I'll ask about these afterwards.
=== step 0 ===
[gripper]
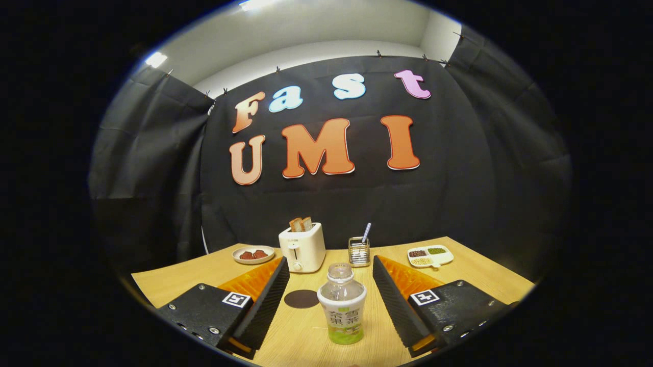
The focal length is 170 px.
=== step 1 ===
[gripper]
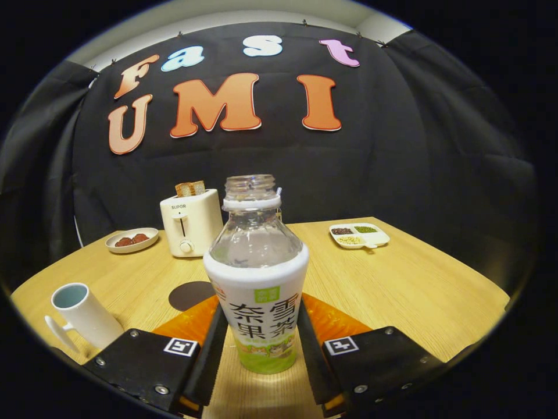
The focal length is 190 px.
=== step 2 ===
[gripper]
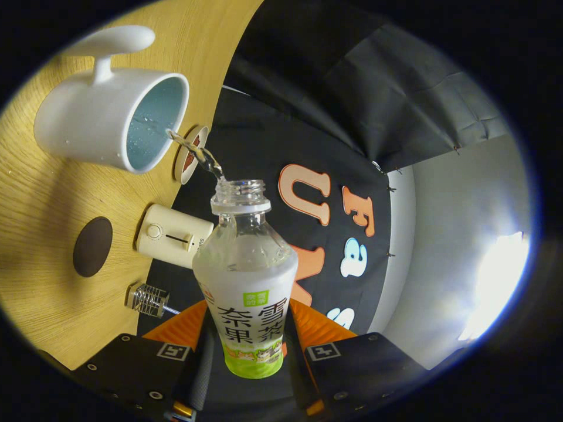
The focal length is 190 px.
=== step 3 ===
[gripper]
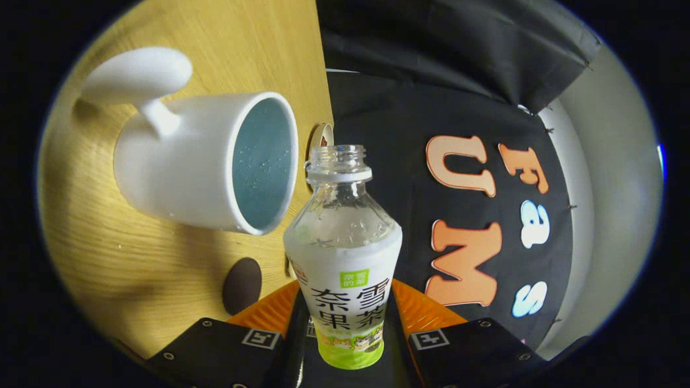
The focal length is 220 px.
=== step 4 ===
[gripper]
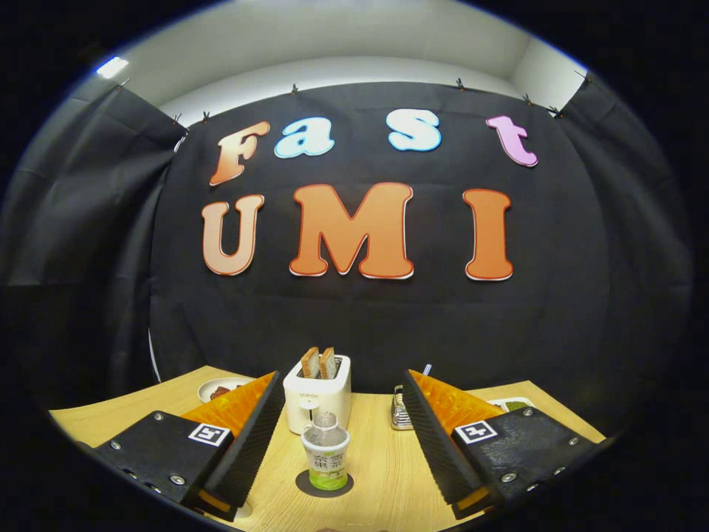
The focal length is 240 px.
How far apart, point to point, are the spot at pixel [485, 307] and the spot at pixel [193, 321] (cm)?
about 102.8 centimeters
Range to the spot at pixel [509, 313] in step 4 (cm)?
about 57.3 centimeters
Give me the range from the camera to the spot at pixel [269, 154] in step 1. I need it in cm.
about 63.1 centimeters
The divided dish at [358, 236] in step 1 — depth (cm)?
about 46.3 centimeters
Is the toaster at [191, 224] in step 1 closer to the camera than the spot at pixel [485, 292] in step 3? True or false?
true
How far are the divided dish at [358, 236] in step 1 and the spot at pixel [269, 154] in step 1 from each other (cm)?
about 41.5 centimeters
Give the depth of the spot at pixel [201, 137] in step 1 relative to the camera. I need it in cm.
about 60.4 centimeters
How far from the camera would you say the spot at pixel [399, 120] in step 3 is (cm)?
about 85.4 centimeters
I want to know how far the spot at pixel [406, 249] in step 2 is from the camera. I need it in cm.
about 158.4 centimeters
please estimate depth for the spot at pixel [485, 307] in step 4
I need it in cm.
about 58.8 centimeters
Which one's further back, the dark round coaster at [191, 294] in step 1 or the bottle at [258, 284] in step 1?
the dark round coaster
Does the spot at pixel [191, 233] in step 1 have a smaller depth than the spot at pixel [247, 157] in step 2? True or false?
true
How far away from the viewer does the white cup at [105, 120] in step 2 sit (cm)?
about 3.8 centimeters
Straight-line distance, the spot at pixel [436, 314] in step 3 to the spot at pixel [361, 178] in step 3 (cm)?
about 8.9 centimeters
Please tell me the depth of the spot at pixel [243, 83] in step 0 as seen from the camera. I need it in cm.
about 110.6 centimeters
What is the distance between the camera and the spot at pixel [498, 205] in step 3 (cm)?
about 70.0 centimeters
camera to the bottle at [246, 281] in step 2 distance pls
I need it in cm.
about 7.9 centimeters
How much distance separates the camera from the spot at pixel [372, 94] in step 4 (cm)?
about 77.3 centimeters
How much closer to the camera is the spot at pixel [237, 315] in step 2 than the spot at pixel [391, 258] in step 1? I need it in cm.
27.3 centimeters
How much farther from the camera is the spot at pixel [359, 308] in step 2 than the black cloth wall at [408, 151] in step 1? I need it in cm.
31.8 centimeters
